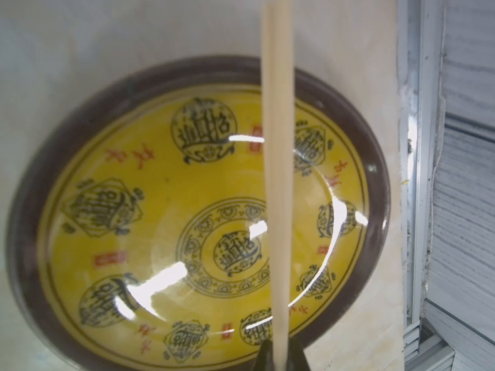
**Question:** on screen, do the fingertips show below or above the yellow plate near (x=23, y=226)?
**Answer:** Below

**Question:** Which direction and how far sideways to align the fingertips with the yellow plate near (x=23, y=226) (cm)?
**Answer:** Left by 8.2 centimeters

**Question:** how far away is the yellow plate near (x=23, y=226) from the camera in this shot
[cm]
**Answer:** 7.2 centimeters

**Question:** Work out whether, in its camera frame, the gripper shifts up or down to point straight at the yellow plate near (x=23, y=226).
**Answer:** Up

